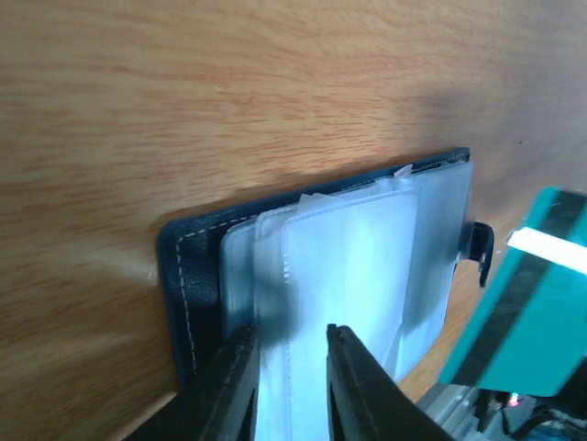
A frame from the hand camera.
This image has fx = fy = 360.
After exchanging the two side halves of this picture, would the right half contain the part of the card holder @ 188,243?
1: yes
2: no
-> 1: yes
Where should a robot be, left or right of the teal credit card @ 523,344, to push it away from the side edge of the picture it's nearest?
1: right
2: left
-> 1: right
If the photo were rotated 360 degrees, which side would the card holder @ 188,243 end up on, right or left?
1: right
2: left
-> 2: left
